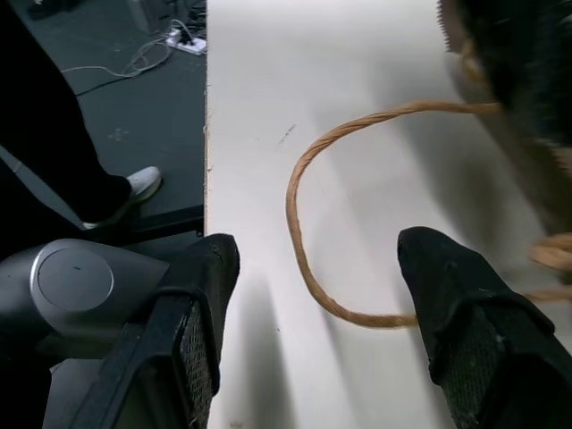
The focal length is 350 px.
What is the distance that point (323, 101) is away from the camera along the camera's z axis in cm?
22.1

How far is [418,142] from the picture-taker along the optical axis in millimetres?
189

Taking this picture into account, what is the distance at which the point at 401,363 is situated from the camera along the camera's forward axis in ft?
0.43

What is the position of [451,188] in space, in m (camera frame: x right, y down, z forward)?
(0.083, -0.014, 0.172)

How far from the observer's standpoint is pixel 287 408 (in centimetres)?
12.8

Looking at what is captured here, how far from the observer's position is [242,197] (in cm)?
18.7

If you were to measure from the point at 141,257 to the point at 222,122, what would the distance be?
0.635ft

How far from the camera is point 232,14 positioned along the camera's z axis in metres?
0.29

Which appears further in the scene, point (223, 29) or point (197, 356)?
point (223, 29)

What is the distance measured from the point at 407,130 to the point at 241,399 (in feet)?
0.52

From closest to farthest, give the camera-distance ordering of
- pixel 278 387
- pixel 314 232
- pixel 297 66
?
pixel 278 387 → pixel 314 232 → pixel 297 66

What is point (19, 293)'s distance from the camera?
0.27 m

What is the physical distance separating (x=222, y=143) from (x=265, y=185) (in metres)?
0.05

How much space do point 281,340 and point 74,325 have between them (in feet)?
0.71

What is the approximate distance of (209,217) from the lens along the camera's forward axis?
0.18 m

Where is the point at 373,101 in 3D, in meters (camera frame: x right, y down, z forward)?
(0.055, -0.069, 0.213)

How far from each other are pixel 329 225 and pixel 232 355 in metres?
0.07

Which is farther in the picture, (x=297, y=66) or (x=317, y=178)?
(x=297, y=66)

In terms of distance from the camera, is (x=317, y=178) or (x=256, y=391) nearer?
(x=256, y=391)

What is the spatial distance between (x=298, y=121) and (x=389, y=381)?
14.8 cm

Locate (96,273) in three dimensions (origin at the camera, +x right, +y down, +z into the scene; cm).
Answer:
(-16.1, 4.9, 30.1)

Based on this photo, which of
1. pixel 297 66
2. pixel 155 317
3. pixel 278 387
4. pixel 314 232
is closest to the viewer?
pixel 155 317

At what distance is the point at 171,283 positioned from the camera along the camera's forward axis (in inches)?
2.78
